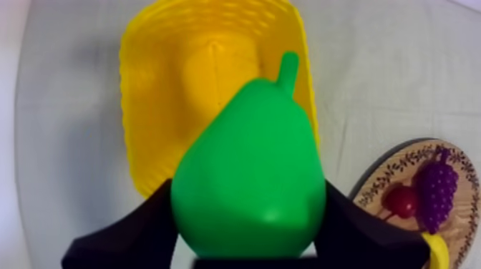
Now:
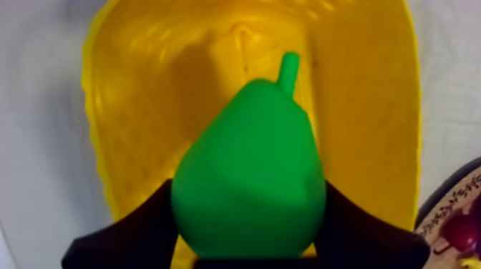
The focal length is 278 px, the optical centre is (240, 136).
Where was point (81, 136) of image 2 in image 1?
[103, 114]
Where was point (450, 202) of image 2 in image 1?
[386, 174]
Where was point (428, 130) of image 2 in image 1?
[360, 116]
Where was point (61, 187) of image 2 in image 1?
[81, 152]
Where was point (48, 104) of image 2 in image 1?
[80, 91]
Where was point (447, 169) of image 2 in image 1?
[383, 149]
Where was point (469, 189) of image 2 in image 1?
[405, 165]
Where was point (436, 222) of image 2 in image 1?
[376, 192]
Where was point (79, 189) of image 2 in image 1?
[94, 154]
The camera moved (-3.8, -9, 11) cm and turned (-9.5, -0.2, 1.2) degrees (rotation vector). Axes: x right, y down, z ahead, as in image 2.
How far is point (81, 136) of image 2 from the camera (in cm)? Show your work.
In image 1: (103, 114)
Lens distortion: too large to triangulate
Estimated depth ≈ 25.5 cm
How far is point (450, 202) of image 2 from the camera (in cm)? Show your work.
In image 1: (386, 174)
Lens distortion: too large to triangulate
Estimated depth ≈ 25.7 cm
